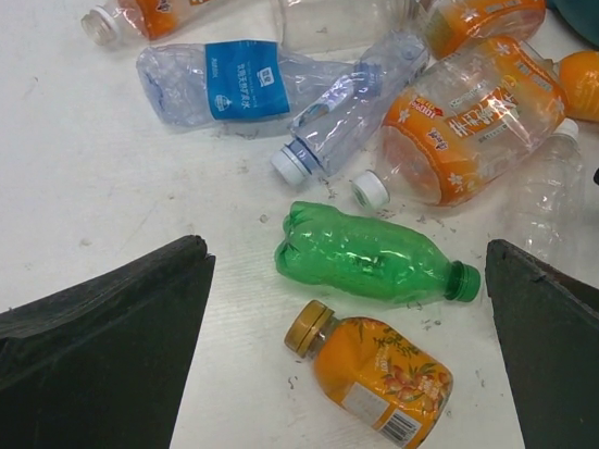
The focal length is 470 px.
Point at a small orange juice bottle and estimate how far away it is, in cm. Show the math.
Location: (382, 377)
Endpoints: (295, 319), (439, 417)
Apparent size = sqrt((439 - 295)^2 + (417 - 319)^2) = 174 px
Real size: about 11.6 cm
Depth = focal length * real size / apparent size = 470 * 11.6 / 174 = 31.3 cm
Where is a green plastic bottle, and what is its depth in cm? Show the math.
Location: (362, 256)
Endpoints: (286, 236), (477, 289)
Apparent size = sqrt((477 - 286)^2 + (289 - 236)^2) = 198 px
Real size: about 15.5 cm
Depth = focal length * real size / apparent size = 470 * 15.5 / 198 = 36.8 cm
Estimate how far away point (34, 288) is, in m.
0.346
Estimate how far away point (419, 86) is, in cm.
38.4
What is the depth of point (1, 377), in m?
0.064
